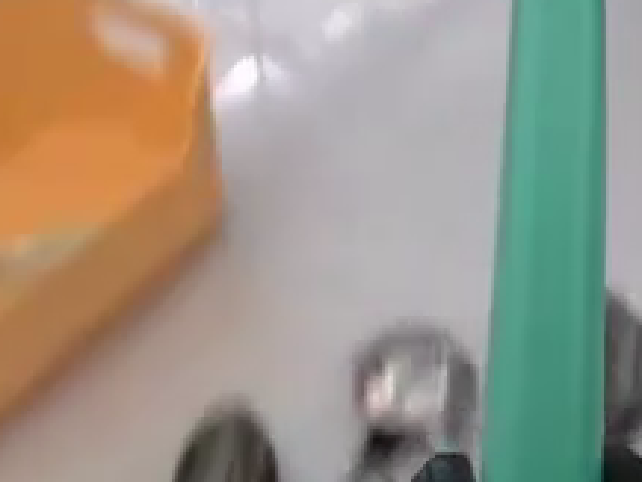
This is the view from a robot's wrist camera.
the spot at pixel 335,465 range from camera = 32.9 cm
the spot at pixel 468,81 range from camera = 47.9 cm
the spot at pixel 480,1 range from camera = 52.7 cm
